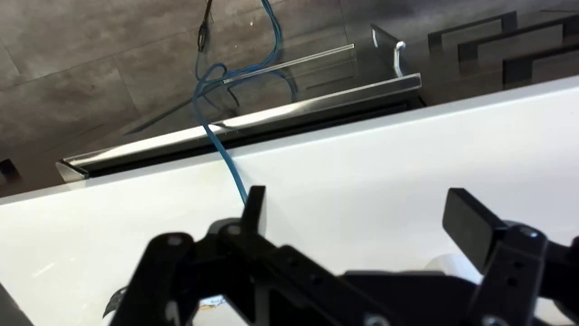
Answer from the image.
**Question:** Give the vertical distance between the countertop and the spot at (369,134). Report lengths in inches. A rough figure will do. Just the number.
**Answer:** 0

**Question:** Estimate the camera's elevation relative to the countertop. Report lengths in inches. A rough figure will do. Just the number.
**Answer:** 16

